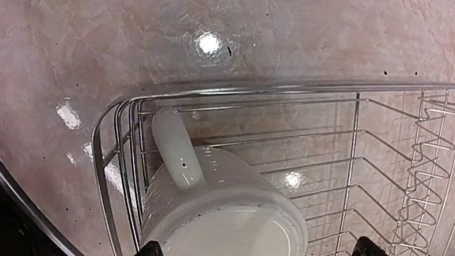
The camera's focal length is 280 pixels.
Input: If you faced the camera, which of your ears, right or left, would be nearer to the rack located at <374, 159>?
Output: Left
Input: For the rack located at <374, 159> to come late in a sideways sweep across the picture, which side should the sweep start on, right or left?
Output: Left
